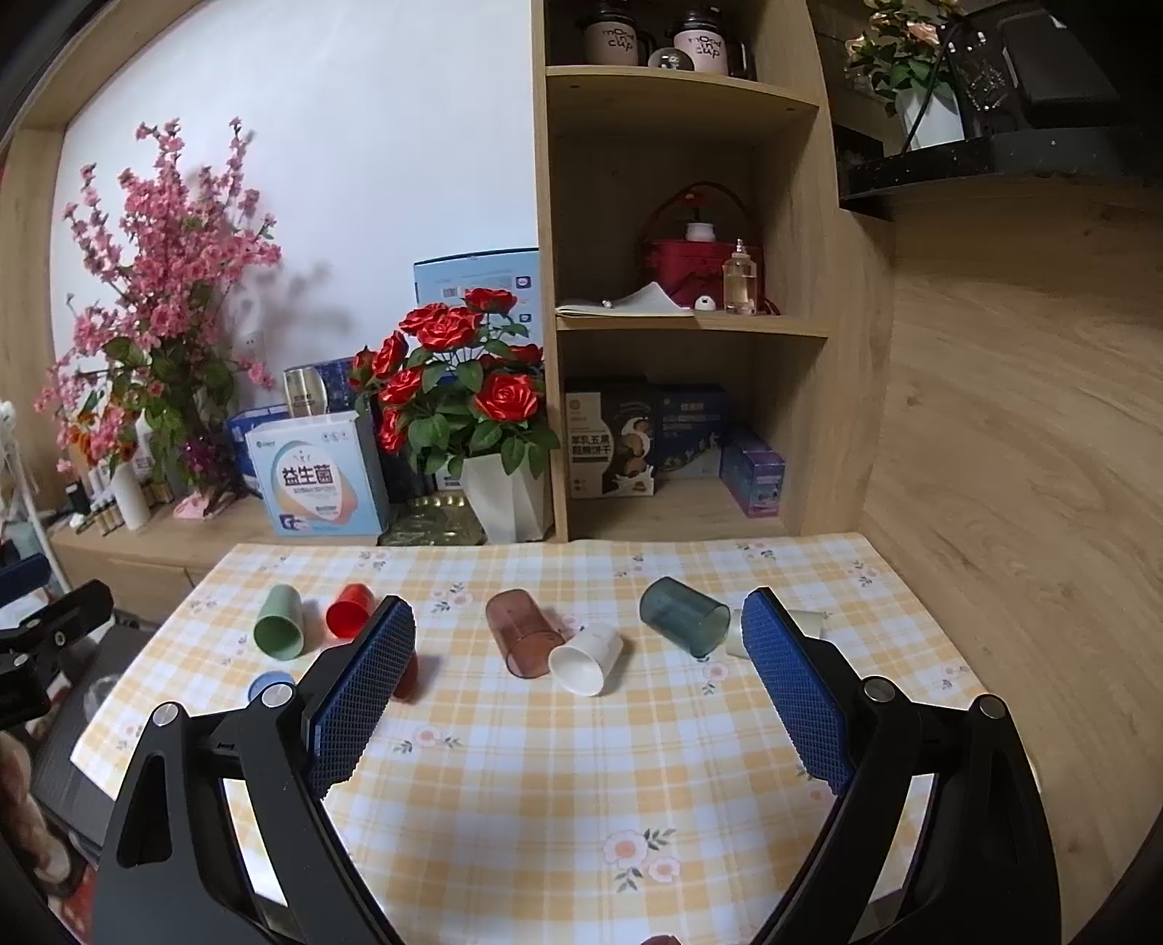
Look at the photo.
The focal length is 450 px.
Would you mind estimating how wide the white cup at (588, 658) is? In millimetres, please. 57
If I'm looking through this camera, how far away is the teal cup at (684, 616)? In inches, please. 18.8
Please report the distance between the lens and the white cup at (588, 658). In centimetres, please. 42.7
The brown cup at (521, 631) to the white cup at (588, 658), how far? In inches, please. 3.0
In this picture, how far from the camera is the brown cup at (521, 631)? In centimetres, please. 45.1
